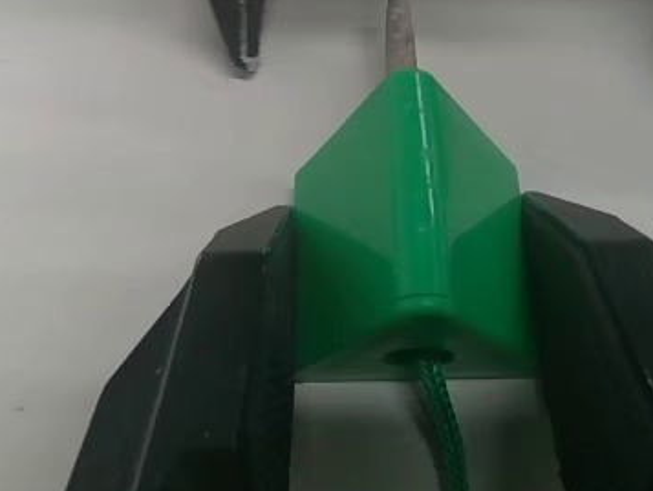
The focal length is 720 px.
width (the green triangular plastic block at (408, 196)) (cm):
3
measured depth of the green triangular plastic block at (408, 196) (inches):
3
